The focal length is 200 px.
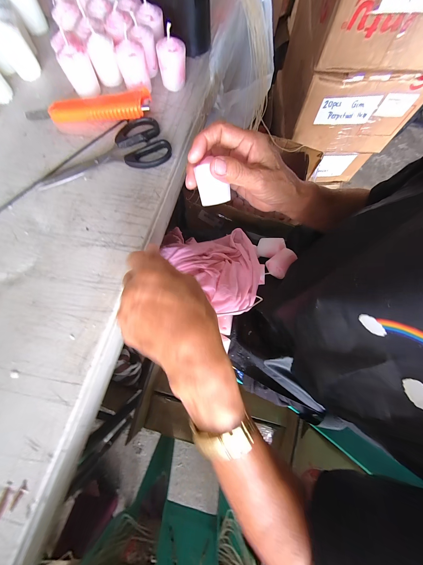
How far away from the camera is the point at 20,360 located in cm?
20.2

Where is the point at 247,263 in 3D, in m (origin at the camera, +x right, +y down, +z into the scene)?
(0.060, -0.032, 0.329)

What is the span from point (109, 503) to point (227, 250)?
103.0 cm

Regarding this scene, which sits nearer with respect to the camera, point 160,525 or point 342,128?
point 160,525

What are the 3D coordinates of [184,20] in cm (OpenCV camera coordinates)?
(-3.8, -37.7, 28.1)

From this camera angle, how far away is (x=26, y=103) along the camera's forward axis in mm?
290

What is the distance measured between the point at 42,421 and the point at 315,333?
0.887 ft

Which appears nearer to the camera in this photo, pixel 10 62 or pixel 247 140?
pixel 247 140

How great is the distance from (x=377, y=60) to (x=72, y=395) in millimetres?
836

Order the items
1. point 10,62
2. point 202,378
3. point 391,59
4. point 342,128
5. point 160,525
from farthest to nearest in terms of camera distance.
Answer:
point 342,128, point 391,59, point 160,525, point 10,62, point 202,378

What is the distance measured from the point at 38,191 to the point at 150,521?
624mm

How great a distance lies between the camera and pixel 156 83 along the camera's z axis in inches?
11.72

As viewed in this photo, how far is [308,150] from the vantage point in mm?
546

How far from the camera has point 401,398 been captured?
0.131 meters

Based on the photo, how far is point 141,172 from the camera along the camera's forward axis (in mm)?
259

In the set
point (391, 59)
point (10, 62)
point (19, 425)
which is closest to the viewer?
point (19, 425)

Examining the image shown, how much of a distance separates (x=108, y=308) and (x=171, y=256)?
0.147 meters

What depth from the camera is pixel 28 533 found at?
0.173 meters

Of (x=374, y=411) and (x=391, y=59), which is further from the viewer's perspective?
(x=391, y=59)

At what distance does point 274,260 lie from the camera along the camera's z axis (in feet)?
1.061

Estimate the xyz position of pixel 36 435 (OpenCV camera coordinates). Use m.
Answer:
(-0.167, 0.146, 0.187)

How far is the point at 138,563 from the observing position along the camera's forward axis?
380mm

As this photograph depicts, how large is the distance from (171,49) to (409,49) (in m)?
0.539
